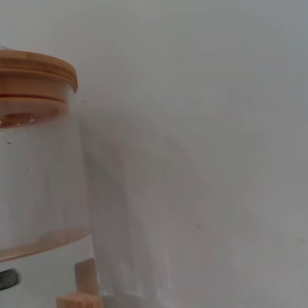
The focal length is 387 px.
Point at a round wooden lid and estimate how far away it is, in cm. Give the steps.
Location: (10, 76)
Edge pixels: (13, 50), (13, 126)
Size in pixels = 126 - 50 = 76 px
True size ≈ 5.4 cm
Distance from the camera = focal length * true size / size in pixels = 387 * 5.4 / 76 = 27.5 cm
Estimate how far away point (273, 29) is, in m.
0.356
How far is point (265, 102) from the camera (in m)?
0.358
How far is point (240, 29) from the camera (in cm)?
36.5
